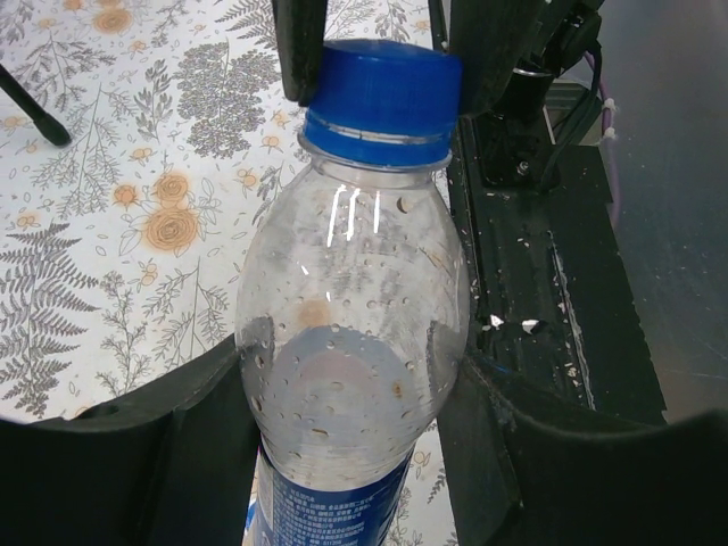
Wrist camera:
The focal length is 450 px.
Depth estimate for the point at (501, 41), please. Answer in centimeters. 7.7 centimeters
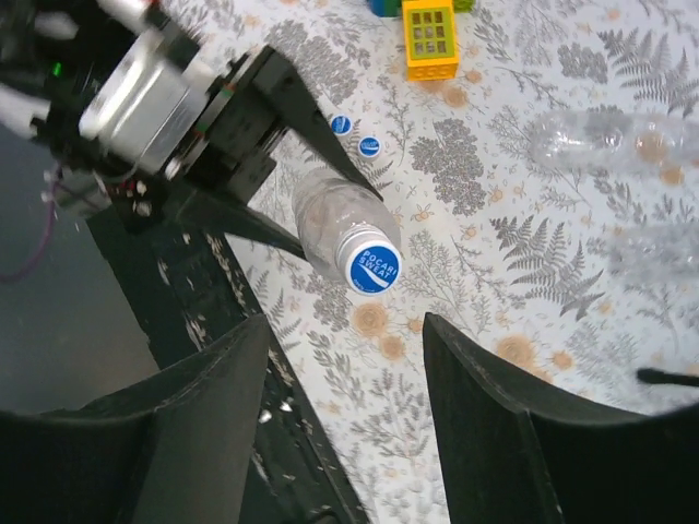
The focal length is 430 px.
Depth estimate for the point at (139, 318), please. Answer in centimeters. 53.1 centimeters
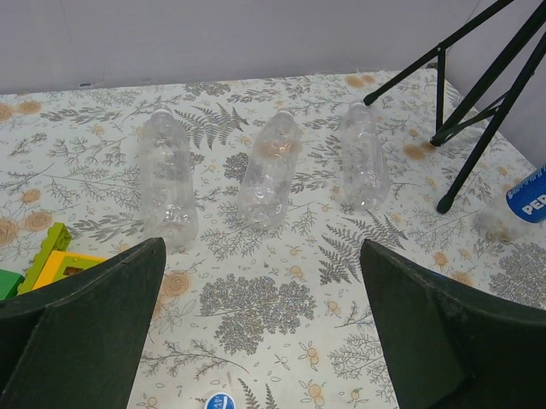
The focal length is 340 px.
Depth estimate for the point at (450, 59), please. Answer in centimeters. 79.1 centimeters
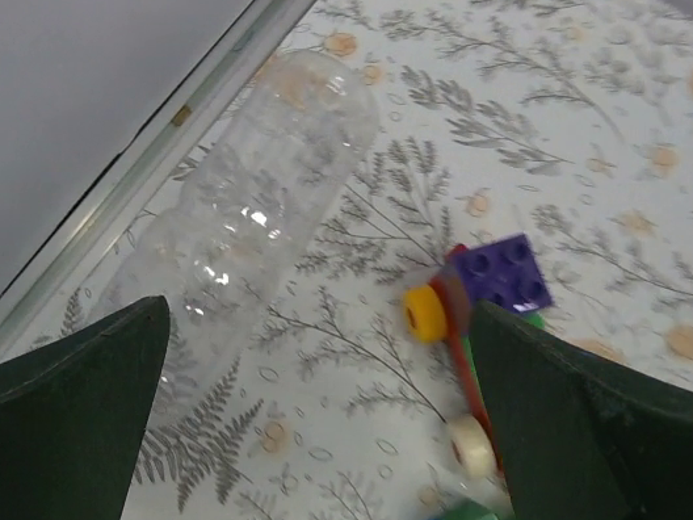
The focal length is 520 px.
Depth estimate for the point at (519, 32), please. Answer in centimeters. 32.0 centimeters
